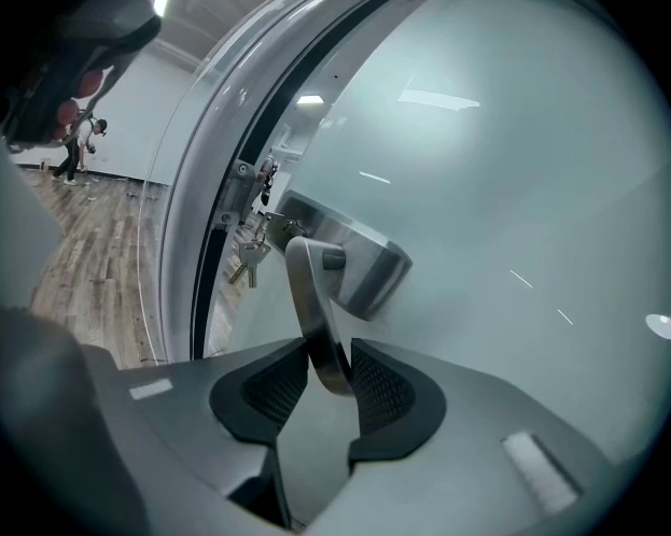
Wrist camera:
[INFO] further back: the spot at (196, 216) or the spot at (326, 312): spot at (196, 216)
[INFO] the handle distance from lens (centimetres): 10
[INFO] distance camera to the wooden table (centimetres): not found
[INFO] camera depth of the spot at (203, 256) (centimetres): 16
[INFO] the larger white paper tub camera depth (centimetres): no larger white paper tub visible
